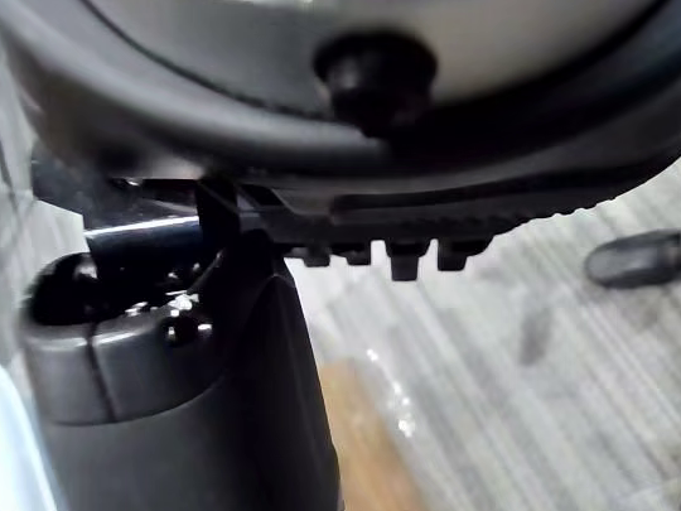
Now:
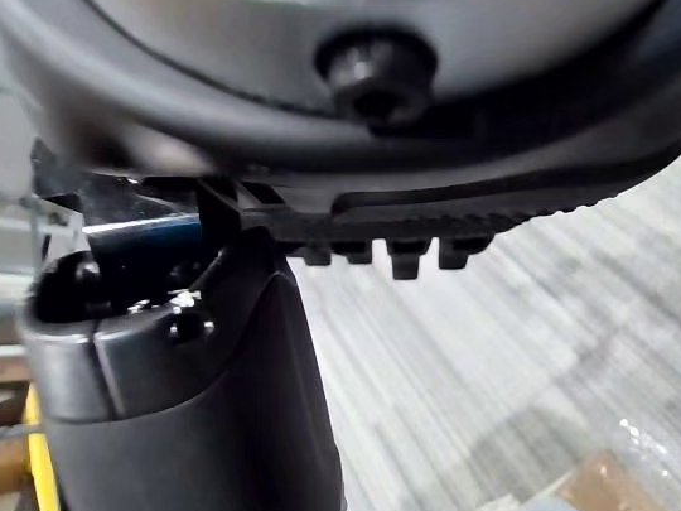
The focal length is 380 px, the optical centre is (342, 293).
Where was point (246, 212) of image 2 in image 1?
on the gripper
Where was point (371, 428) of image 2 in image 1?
hidden
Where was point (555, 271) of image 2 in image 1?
hidden
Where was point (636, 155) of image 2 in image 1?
on the gripper
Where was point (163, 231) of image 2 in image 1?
moved
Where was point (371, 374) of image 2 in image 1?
hidden
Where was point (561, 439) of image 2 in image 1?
hidden
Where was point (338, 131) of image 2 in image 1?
moved
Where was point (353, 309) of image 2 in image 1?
hidden
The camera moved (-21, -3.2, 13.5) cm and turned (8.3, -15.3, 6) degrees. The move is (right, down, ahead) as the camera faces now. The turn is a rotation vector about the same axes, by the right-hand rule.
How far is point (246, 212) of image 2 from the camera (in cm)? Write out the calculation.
In image 1: it moves with the camera, so can't triangulate
Depth ≈ 7.2 cm
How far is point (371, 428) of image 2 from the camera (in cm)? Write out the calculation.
In image 1: hidden, so can't triangulate
Depth ≈ 88.9 cm
